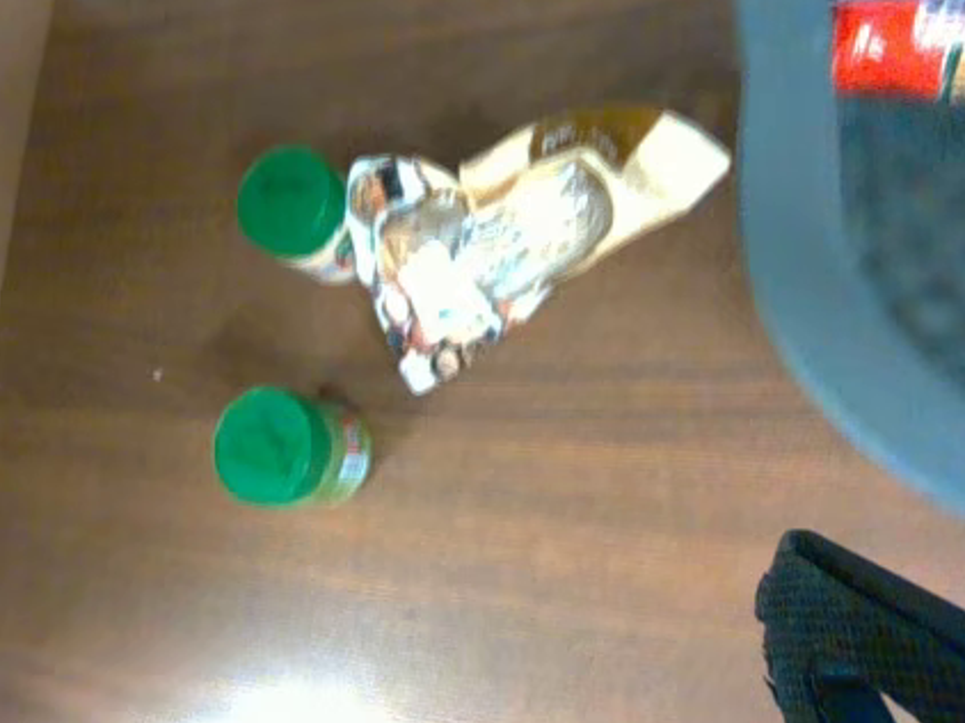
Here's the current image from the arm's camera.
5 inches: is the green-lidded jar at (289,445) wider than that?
no
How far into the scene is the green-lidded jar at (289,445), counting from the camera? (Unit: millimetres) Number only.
411
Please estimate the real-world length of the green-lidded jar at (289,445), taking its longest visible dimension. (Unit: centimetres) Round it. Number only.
10
